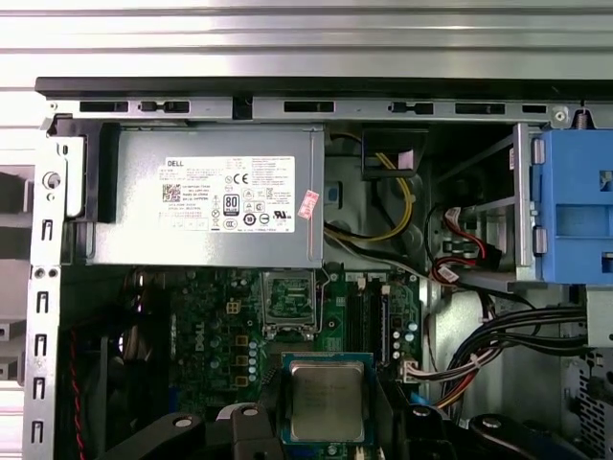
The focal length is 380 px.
**Question:** Estimate the distance that separates the spot at (451, 390) and the open socket at (289, 296). No need to be exact.
**Answer:** approximately 6 inches

**Question:** How far is the open socket at (289, 296) from where the picture was taken? No need to be exact.
**Answer:** approximately 14 inches

**Question:** Determine whether the spot at (277, 112) or the spot at (598, 356) is closer to the camera.
**Answer:** the spot at (277, 112)

**Question:** What depth would a depth sensor at the camera report for the spot at (497, 214)? No need to be exact.
**Answer:** approximately 10 inches

**Question:** Depth estimate for the spot at (242, 68), please. No need to be exact.
**Answer:** approximately 8 inches

**Question:** What's the z-distance of the spot at (449, 130) from the camera? No need to be exact.
**Answer:** approximately 9 inches

**Question:** Answer this for the image: the spot at (236, 379) closer to the camera than the spot at (451, 390)?
**Answer:** no

**Question:** Calculate the distance from the spot at (598, 356) to the spot at (277, 112). No need to be exact.
**Answer:** approximately 13 inches

